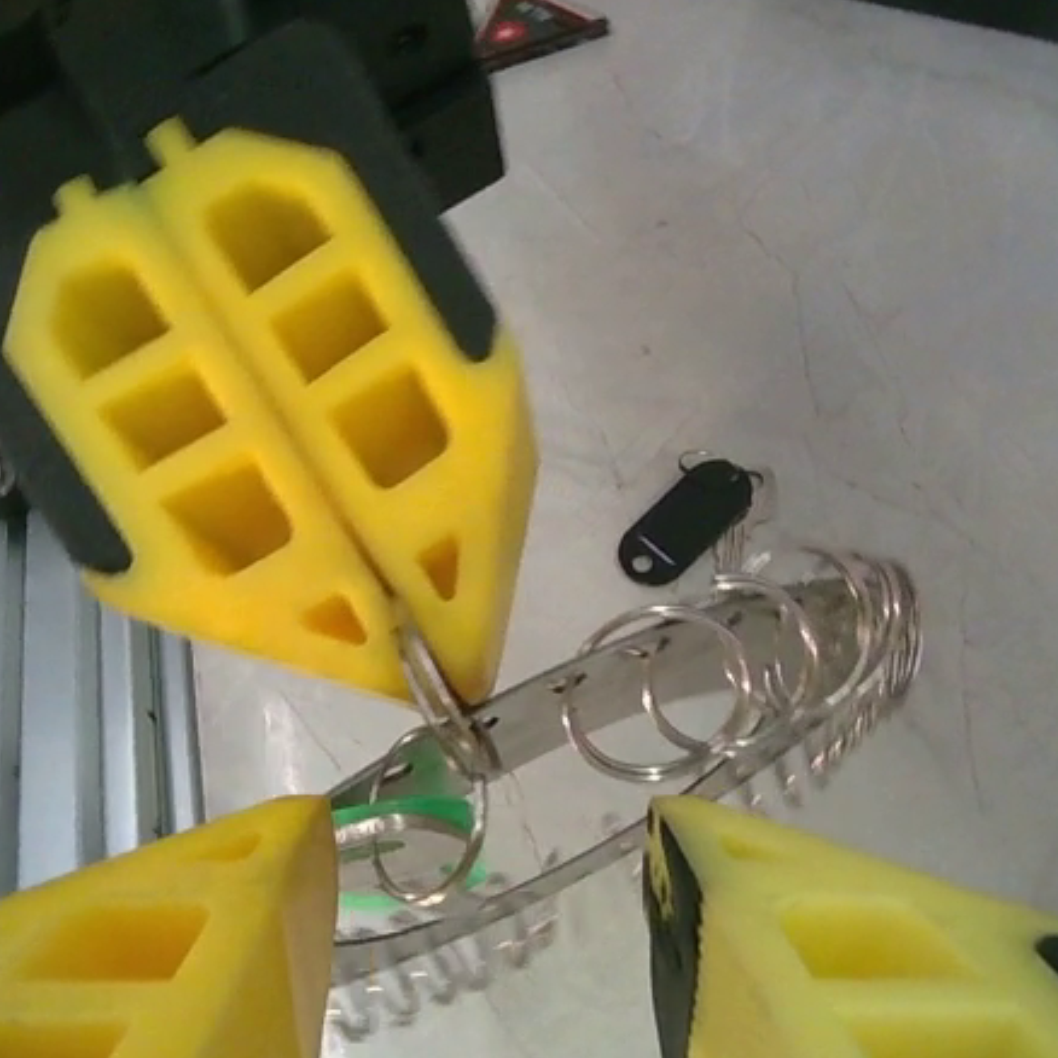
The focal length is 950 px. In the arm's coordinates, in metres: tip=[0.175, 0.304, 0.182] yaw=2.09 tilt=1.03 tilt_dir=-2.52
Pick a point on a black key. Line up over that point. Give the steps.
Black key: at (684, 520)
Where the gripper would land: (608, 990)
Error right in the picture ≈ 0.033 m
Error up in the picture ≈ 0.127 m
Picture right, in the arm's axes = (cos(yaw), sin(yaw)) = (cos(2.09), sin(2.09)) = (-0.496, 0.868)
Picture up, in the arm's axes = (-sin(yaw), cos(yaw)) = (-0.868, -0.496)
Move = error right * picture right + error up * picture up = 0.033 * (-0.496, 0.868) + 0.127 * (-0.868, -0.496) = (-0.127, -0.034) m
New position = tip + move = (0.175, 0.304) + (-0.127, -0.034) = (0.048, 0.270) m
Distance to move = sqrt((-0.127)^2 + (-0.034)^2) = 0.131 m
Lined up already (within 0.02 m)? 0.131 >= 0.02, so no
